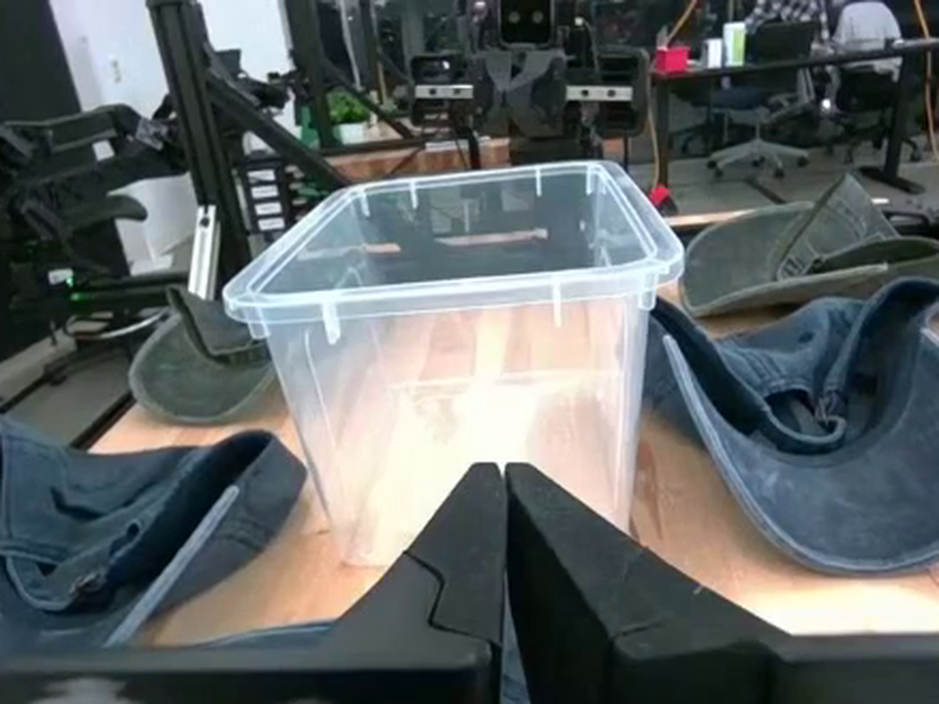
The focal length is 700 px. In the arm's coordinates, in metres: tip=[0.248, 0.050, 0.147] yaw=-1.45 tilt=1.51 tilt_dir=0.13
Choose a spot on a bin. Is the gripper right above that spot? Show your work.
Bin: pixel (452, 322)
Spot straight below the gripper: below the image
Error right in the image ~ -0.013 m
Error up in the image ~ 0.172 m
Image right, in the arm's axes = (cos(yaw), sin(yaw)) = (cos(-1.45), sin(-1.45)) = (0.121, -0.993)
Image up, in the arm's axes = (-sin(yaw), cos(yaw)) = (0.993, 0.121)
Move = error right * image right + error up * image up = -0.013 * (0.121, -0.993) + 0.172 * (0.993, 0.121) = (0.169, 0.034) m
Target = tip + move = (0.248, 0.050) + (0.169, 0.034) = (0.417, 0.084) m
Distance to move = sqrt(0.169**2 + 0.034**2) = 0.172 m
Lined up (within 0.02 m)? 0.172 >= 0.02, so no
